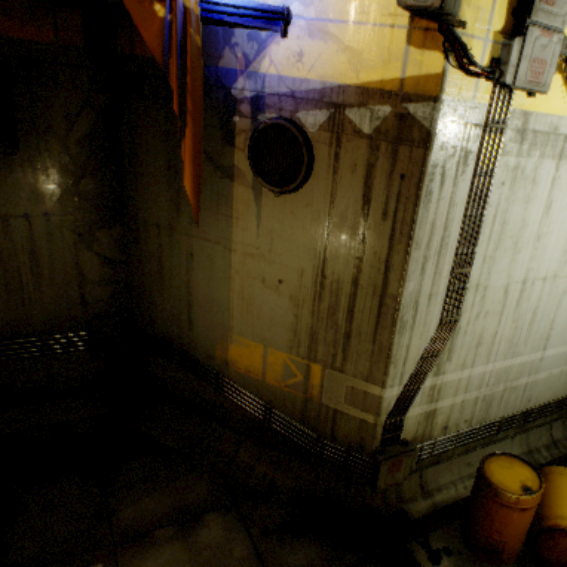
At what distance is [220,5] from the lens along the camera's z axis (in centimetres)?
471

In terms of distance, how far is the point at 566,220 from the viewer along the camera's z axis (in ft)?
19.1

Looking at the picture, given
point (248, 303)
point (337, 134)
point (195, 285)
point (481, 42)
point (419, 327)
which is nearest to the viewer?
point (481, 42)

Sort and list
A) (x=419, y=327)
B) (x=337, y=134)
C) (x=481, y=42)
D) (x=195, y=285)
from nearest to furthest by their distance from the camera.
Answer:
(x=481, y=42) < (x=337, y=134) < (x=419, y=327) < (x=195, y=285)

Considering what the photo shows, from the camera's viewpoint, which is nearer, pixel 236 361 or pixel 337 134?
pixel 337 134

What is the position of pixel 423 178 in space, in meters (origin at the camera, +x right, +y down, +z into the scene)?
(1.44, -1.05, 4.68)

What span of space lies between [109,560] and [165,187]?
4.56 metres

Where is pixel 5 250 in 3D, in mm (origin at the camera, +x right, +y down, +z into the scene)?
(-3536, -415, 6794)

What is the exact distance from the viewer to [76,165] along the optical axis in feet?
22.0

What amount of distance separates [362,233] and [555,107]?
260 centimetres

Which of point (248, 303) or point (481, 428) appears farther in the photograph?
point (481, 428)

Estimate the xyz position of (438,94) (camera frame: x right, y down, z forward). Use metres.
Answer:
(1.49, -1.79, 4.39)

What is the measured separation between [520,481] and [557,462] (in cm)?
267

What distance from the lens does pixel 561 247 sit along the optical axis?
6.01 meters

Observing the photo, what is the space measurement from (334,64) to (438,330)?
3188 millimetres

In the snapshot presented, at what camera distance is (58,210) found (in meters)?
6.84

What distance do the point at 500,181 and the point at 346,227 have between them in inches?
71.9

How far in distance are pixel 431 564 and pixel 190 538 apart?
3.04 metres

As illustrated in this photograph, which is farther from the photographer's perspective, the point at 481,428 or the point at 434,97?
the point at 481,428

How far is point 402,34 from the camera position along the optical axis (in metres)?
4.42

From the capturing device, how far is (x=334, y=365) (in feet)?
19.5

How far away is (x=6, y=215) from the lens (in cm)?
665

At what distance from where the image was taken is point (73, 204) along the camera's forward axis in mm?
6880
